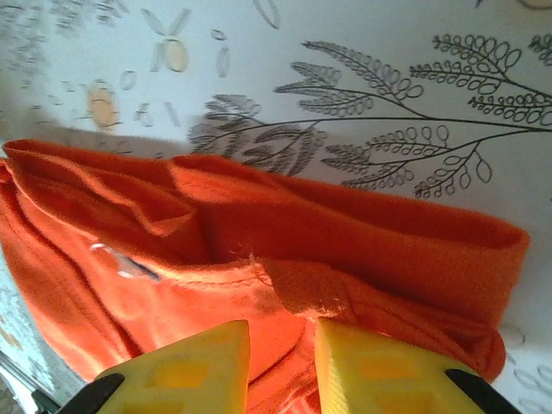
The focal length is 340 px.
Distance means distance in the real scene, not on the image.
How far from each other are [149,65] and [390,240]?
91 mm

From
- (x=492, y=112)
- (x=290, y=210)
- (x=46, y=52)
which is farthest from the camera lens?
(x=46, y=52)

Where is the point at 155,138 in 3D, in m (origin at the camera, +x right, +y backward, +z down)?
(-0.044, -0.121, -0.025)

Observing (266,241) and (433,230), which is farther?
(266,241)

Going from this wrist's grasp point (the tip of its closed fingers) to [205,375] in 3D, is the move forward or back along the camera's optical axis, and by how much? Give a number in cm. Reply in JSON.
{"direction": "back", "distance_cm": 2.5}

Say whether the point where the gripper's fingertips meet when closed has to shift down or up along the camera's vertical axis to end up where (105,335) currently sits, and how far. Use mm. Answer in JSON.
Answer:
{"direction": "down", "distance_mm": 28}

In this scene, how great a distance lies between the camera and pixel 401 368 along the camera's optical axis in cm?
6.7

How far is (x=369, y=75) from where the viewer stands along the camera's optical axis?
0.074m

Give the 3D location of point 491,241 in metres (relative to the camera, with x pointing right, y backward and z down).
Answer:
(0.047, -0.074, 0.008)

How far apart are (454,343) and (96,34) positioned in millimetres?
144

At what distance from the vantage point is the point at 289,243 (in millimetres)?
97

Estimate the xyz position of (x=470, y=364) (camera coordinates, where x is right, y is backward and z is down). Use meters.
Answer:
(0.044, -0.077, 0.036)

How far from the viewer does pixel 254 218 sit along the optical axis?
100 mm

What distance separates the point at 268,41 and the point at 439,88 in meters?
0.042

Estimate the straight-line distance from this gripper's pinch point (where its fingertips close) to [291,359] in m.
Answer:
0.021

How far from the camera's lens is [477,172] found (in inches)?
2.79

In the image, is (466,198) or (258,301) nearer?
(466,198)

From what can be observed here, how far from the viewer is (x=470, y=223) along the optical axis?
0.075 m

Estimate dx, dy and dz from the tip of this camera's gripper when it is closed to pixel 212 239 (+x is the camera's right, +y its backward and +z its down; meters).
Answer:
(-0.023, -0.019, -0.025)

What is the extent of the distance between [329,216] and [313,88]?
0.033 metres

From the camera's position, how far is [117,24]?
4.23 inches

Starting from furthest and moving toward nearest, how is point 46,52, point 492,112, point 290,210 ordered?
point 46,52
point 290,210
point 492,112

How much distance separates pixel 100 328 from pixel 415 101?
171 mm

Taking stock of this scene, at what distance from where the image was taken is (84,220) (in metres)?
0.128

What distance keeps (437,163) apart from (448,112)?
0.037ft

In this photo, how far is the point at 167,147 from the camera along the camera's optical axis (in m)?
0.119

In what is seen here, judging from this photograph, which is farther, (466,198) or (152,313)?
(152,313)
